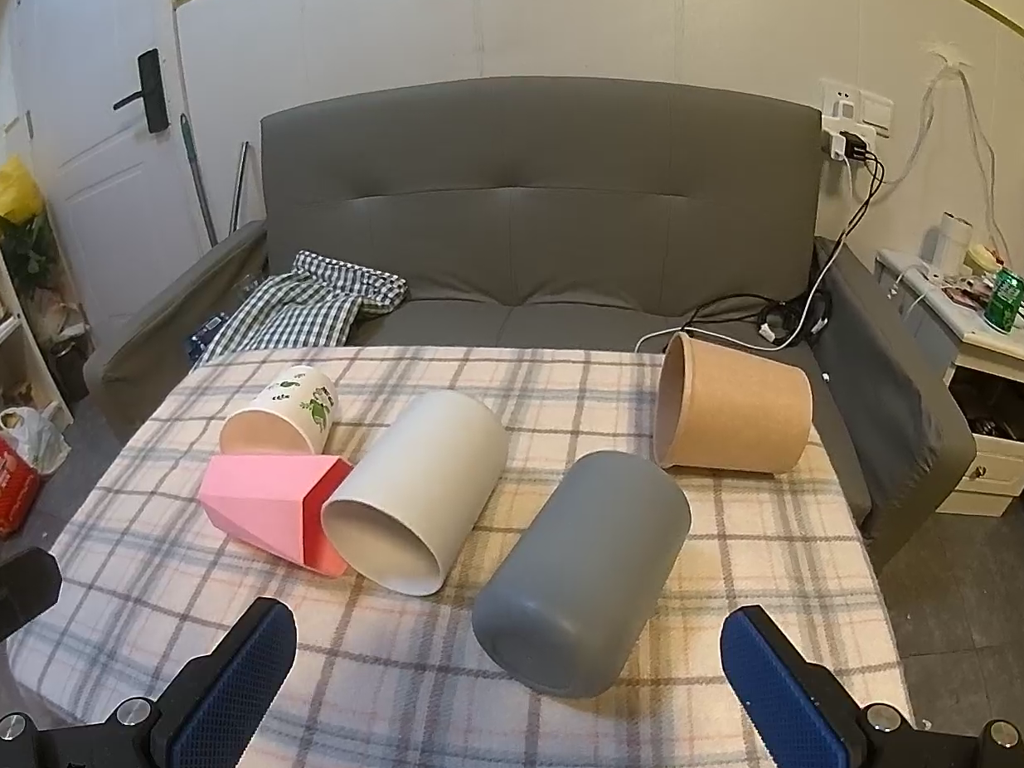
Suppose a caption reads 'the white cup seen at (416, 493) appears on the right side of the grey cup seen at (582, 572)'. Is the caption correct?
No.

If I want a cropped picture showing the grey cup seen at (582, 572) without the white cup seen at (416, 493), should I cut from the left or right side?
Left.

